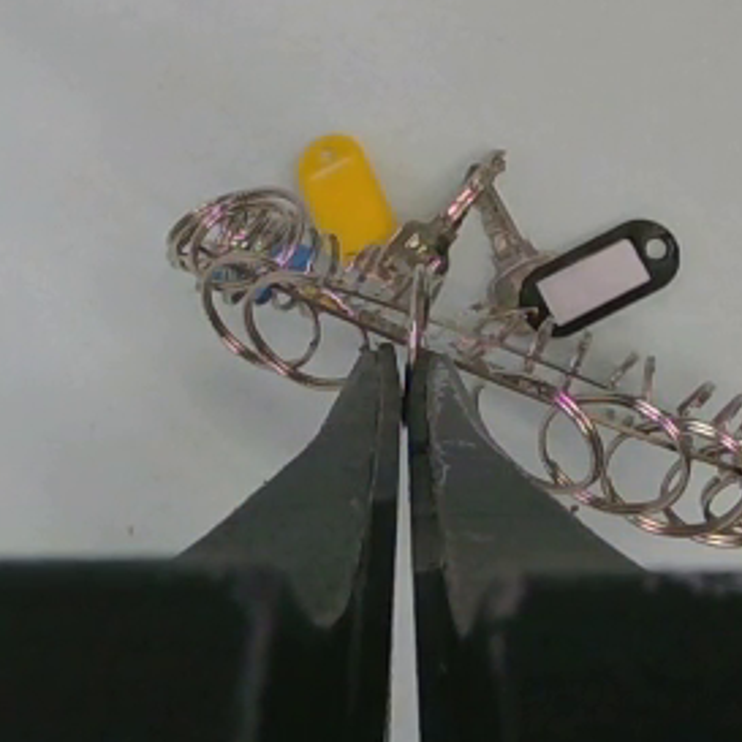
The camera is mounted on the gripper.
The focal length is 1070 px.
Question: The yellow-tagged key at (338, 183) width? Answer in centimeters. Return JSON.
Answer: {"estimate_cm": 2.1}

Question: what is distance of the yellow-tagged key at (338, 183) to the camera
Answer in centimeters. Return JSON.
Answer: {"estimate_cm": 31.5}

